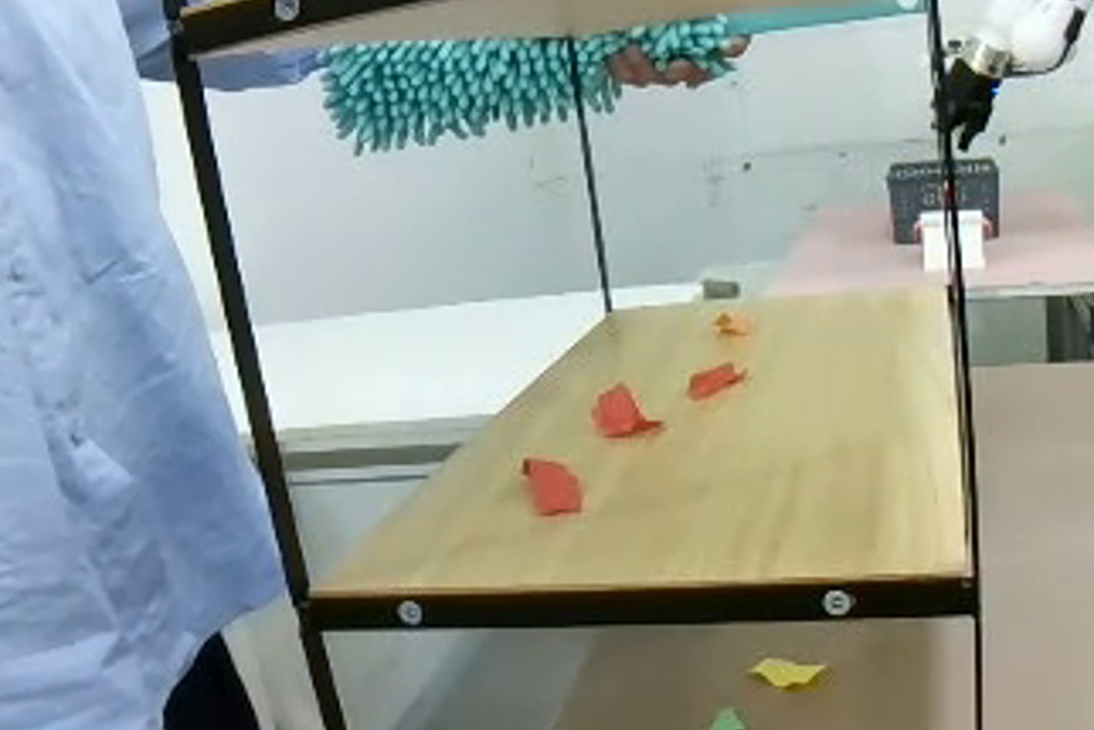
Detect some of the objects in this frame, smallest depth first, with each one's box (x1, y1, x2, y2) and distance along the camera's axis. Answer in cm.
red paper scrap: [523, 458, 584, 516]; 43.0 cm
red paper scrap: [595, 384, 663, 438]; 49.8 cm
black box: [887, 160, 999, 244]; 217.6 cm

